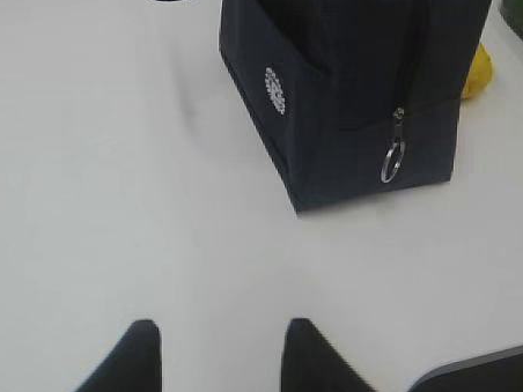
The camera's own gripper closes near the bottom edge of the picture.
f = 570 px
Question: Relative to the hand, does the zipper at pixel (x=415, y=32) fall on the left or right?
Answer: right

Question: wrist camera: gripper needs up or down to point at the round white logo at pixel (x=274, y=89)?
Answer: up

Question: lateral delta fingertips to the round white logo at pixel (x=274, y=89)
A rough figure will do. Don't use digits.
Answer: right four centimetres

Question: how should the end effector move to reach the bag at pixel (x=346, y=46), relative to itself
A rough figure will do. Don't use digits.
Answer: right seven centimetres / up five centimetres / forward twenty-three centimetres

Question: find the forward offset of the round white logo at pixel (x=274, y=89) from the fingertips along the approach axis
A rough figure will do. Don't use digits.
Answer: thirty-one centimetres

Question: Is it an upward or downward move in the gripper's image to point at the zipper at pixel (x=415, y=32)?
Answer: up

